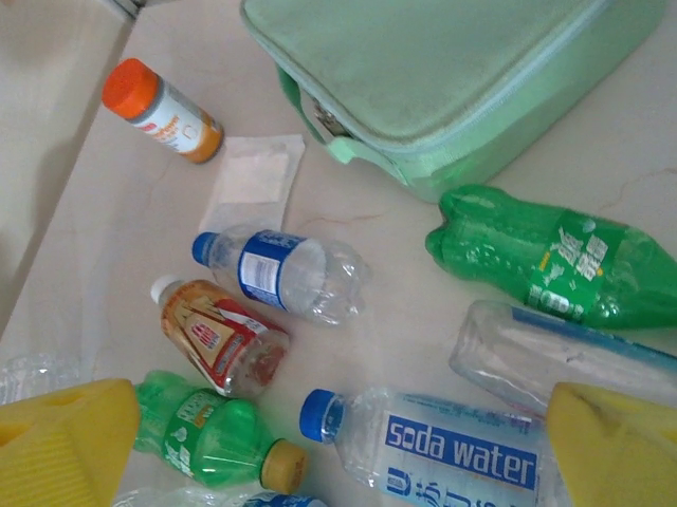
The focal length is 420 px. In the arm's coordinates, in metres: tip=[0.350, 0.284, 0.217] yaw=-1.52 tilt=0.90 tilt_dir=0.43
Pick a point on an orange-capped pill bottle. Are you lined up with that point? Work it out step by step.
Orange-capped pill bottle: at (134, 94)
Spot straight below the gripper: (461, 404)
Error right in the picture ≈ -0.239 m
Error up in the picture ≈ 0.249 m
Picture right, in the arm's axes = (cos(yaw), sin(yaw)) = (cos(-1.52), sin(-1.52)) = (0.051, -0.999)
Picture up, in the arm's axes = (-sin(yaw), cos(yaw)) = (0.999, 0.051)
Move = error right × picture right + error up × picture up = -0.239 × (0.051, -0.999) + 0.249 × (0.999, 0.051) = (0.237, 0.251) m
Goal = tip + move = (0.350, 0.284) + (0.237, 0.251) = (0.587, 0.535) m
Distance to move = √(0.237² + 0.251²) = 0.345 m
Lined up (within 0.02 m)? 0.345 ≥ 0.02, so no
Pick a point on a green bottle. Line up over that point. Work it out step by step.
Green bottle: at (593, 271)
Spot straight below the gripper: (461, 404)
Error right in the picture ≈ 0.072 m
Error up in the picture ≈ 0.061 m
Picture right, in the arm's axes = (cos(yaw), sin(yaw)) = (cos(-1.52), sin(-1.52)) = (0.051, -0.999)
Picture up, in the arm's axes = (-sin(yaw), cos(yaw)) = (0.999, 0.051)
Move = error right × picture right + error up × picture up = 0.072 × (0.051, -0.999) + 0.061 × (0.999, 0.051) = (0.065, -0.069) m
Goal = tip + move = (0.350, 0.284) + (0.065, -0.069) = (0.415, 0.215) m
Distance to move = √(0.065² + (-0.069)²) = 0.095 m
Lined up already (within 0.02 m)? 0.095 ≥ 0.02, so no
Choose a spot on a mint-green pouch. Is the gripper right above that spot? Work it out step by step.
Mint-green pouch: at (434, 90)
Spot straight below the gripper: (461, 404)
Error right in the picture ≈ 0.010 m, ignoring height (the point only appears left of the landing spot because of the viewpoint)
Error up in the picture ≈ 0.170 m
Picture right, in the arm's axes = (cos(yaw), sin(yaw)) = (cos(-1.52), sin(-1.52)) = (0.051, -0.999)
Picture up, in the arm's axes = (-sin(yaw), cos(yaw)) = (0.999, 0.051)
Move = error right × picture right + error up × picture up = 0.010 × (0.051, -0.999) + 0.170 × (0.999, 0.051) = (0.170, -0.001) m
Goal = tip + move = (0.350, 0.284) + (0.170, -0.001) = (0.520, 0.283) m
Distance to move = √(0.170² + (-0.001)²) = 0.170 m
Lined up (within 0.02 m)? 0.170 ≥ 0.02, so no
